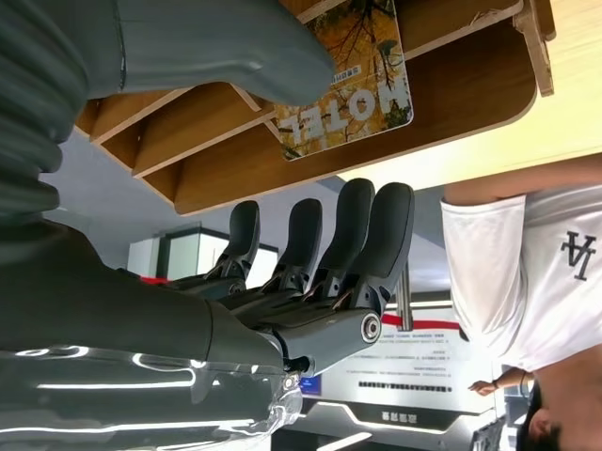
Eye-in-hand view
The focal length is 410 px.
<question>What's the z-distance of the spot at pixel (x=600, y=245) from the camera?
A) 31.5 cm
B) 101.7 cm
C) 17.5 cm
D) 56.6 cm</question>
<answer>D</answer>
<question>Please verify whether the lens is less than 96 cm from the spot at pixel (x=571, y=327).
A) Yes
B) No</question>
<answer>A</answer>
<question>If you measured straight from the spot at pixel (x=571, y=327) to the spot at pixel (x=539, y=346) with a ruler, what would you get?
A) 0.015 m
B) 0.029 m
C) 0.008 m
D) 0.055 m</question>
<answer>D</answer>
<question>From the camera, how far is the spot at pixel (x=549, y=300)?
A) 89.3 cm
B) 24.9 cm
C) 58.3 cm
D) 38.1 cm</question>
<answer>C</answer>
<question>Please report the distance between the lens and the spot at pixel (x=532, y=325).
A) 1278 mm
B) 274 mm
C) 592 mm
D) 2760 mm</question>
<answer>C</answer>
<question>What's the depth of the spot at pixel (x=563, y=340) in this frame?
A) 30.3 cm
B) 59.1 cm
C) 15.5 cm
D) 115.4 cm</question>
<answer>B</answer>
